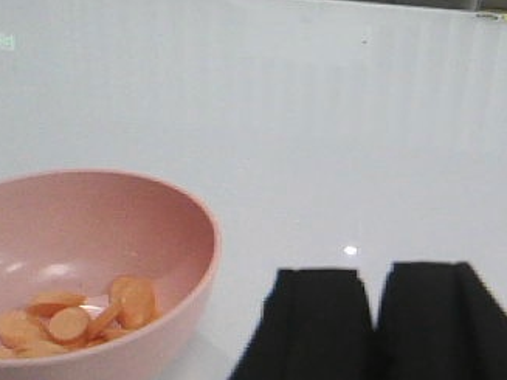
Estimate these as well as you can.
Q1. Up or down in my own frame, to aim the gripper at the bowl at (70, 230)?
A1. Down.

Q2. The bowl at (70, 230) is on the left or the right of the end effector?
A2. Left.

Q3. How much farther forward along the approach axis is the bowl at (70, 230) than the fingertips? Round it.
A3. 23 centimeters.

